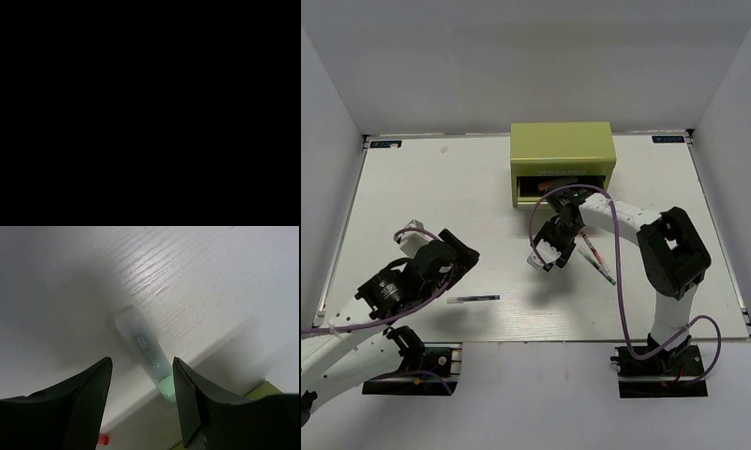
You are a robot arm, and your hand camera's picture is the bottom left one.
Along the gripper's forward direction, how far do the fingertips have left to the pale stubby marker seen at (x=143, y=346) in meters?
Approximately 0.015 meters.
